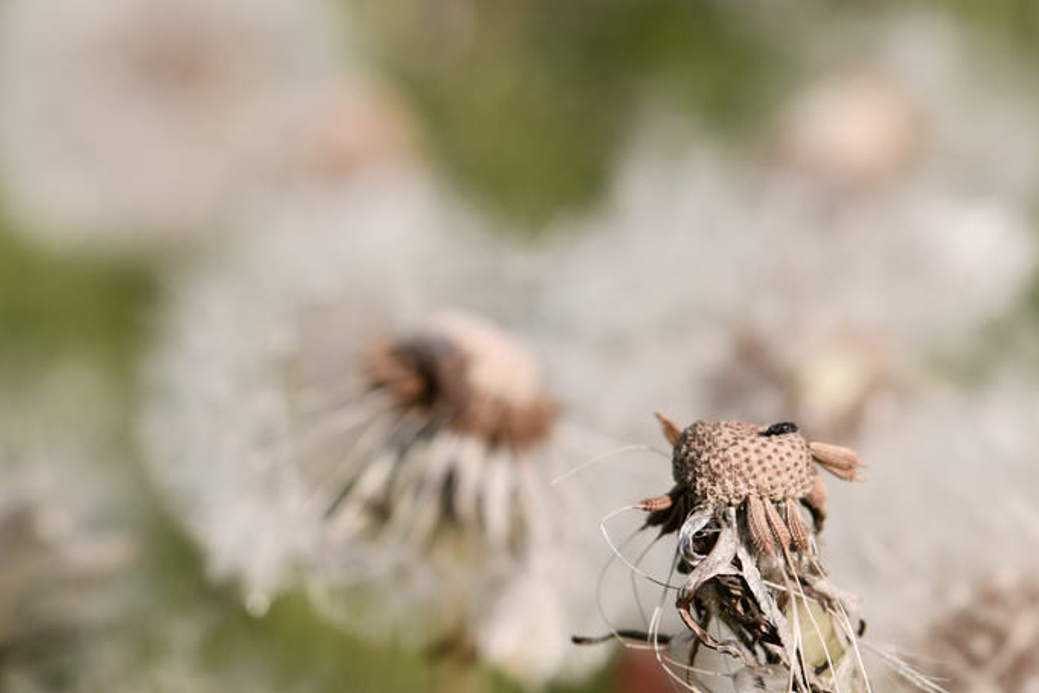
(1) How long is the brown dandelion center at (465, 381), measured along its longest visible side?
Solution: 16 millimeters
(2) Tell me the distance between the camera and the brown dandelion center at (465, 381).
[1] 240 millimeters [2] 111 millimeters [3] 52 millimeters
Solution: 1
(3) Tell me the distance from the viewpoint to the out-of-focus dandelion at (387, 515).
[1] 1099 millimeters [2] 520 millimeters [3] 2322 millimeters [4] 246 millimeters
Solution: 4
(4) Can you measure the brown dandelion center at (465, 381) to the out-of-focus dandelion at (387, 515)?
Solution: 14 millimeters
